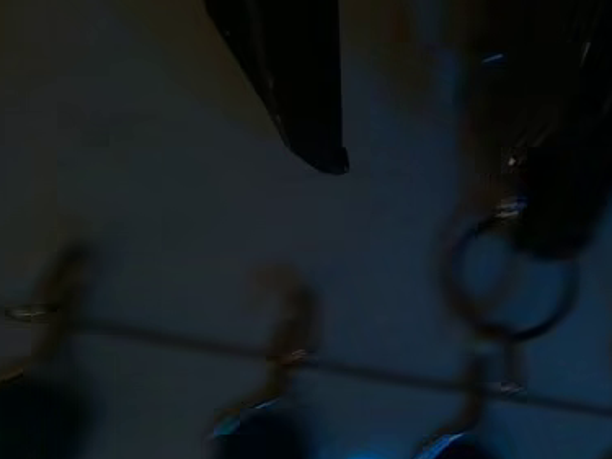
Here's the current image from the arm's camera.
The estimated depth of the surface at (79, 422) from the camera is 122 mm.
The estimated depth of the surface at (177, 379) from the camera is 127 mm.
The estimated depth of the surface at (245, 294) from the camera is 131 mm.
The estimated depth of the surface at (296, 285) from the camera is 133 mm.
The estimated depth of the surface at (408, 195) from the camera is 137 mm.
The estimated depth of the surface at (162, 278) from the camera is 128 mm.
The 3D distance between the surface at (177, 379) and the surface at (79, 422) comes to 19 mm.
